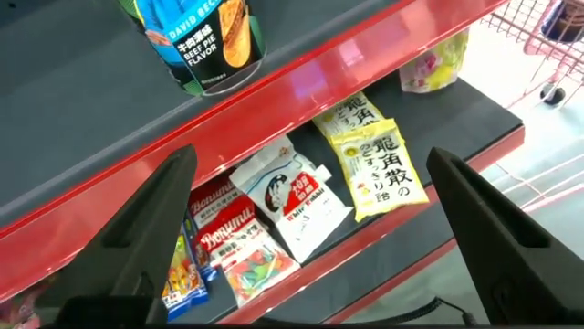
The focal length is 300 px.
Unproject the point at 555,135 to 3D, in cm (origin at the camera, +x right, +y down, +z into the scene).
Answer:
(97.8, -13.4, 110.2)

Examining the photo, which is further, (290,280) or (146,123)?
(290,280)

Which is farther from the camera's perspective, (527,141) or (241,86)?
(527,141)

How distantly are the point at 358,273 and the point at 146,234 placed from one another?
888 millimetres

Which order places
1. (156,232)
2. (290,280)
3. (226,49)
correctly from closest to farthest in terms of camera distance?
(156,232) → (226,49) → (290,280)

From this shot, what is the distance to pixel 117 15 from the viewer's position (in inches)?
11.43

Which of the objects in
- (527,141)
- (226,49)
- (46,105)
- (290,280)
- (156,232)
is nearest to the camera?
(156,232)

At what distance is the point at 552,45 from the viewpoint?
53.6 centimetres

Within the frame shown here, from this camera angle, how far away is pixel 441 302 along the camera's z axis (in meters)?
0.90

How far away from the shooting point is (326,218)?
551 millimetres

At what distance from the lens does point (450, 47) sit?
1.985ft

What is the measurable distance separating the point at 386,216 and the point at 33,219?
50.0 cm

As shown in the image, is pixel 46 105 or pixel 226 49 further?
pixel 46 105

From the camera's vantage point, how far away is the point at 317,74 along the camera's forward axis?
7.91 inches

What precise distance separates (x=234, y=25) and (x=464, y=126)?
580mm

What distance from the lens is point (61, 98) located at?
23.8 cm

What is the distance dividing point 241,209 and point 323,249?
6.67 inches

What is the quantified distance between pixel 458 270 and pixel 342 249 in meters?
0.60

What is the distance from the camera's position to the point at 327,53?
0.20 meters

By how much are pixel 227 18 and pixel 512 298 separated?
16.7cm

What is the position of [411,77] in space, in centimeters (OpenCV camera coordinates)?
(25.7, -20.3, 64.2)

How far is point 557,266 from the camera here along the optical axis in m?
0.07

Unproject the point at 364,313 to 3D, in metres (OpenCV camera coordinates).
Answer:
(0.223, 0.437, 0.915)
